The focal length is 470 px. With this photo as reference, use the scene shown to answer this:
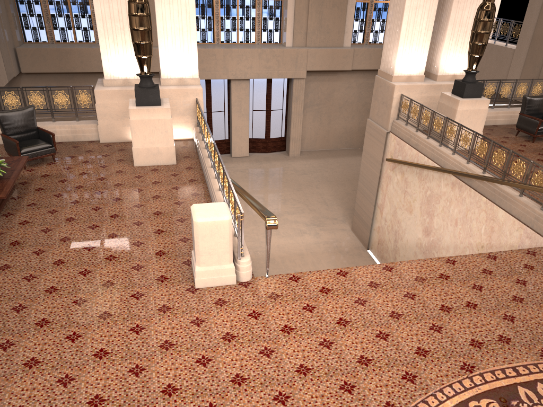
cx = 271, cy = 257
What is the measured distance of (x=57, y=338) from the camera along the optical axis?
4.27 m

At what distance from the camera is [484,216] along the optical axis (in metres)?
7.35

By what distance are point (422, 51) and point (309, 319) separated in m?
7.53

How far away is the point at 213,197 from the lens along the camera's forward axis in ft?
21.5

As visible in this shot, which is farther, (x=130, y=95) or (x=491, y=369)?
(x=130, y=95)

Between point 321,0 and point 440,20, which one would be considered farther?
point 321,0

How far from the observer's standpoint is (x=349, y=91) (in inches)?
669

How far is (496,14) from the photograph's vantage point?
14.5m

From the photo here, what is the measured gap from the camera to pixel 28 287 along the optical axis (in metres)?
4.92

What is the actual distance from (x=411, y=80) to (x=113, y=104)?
6.08 meters

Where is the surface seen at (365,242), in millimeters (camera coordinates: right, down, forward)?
(2345, -367, 11707)

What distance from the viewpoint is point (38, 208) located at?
6.48 metres

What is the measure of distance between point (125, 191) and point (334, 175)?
32.6 ft

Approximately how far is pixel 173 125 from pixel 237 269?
4.97m

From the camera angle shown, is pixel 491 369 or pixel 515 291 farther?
pixel 515 291

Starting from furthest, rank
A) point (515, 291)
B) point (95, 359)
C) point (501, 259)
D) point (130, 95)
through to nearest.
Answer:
point (130, 95) → point (501, 259) → point (515, 291) → point (95, 359)

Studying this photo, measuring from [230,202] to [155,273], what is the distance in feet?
4.01

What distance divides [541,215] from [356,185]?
900 centimetres

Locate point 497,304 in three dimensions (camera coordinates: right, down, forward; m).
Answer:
(2.39, 0.51, 4.94)

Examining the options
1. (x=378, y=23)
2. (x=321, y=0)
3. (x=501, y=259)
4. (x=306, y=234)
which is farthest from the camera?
(x=378, y=23)

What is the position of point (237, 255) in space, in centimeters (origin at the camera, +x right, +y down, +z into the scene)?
(-36, -2, 504)

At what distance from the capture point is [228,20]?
1517 cm

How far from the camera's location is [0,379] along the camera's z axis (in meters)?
3.84
